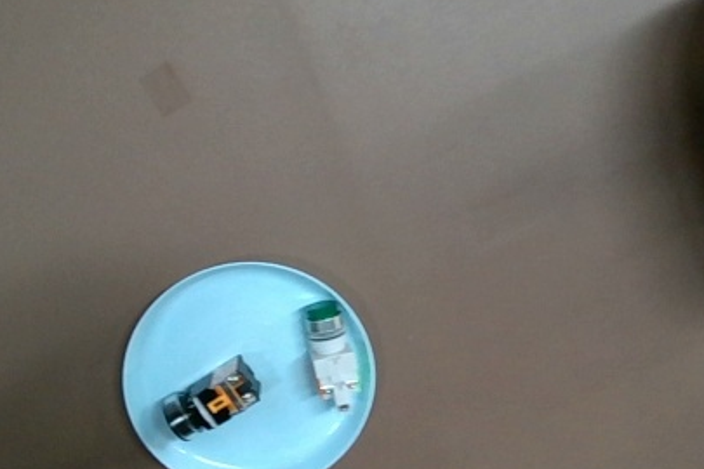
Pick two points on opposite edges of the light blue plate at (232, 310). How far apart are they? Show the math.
Real size ≈ 18.6 cm
Edge pixels: (124, 378), (374, 378)
Size in the image = 374 - 124 = 250 px
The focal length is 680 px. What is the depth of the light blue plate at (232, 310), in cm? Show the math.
Depth = focal length × real size / size in the image = 680 × 18.6 / 250 = 50.6 cm
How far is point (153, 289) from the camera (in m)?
0.490
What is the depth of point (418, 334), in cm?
52.4
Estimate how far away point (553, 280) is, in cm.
52.5
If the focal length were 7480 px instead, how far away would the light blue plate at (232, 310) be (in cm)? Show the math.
Depth = focal length × real size / size in the image = 7480 × 18.6 / 250 = 556.5 cm
